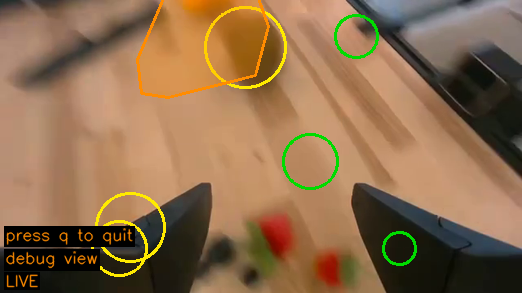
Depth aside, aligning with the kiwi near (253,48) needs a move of 0.020 meters left and 0.060 meters up.
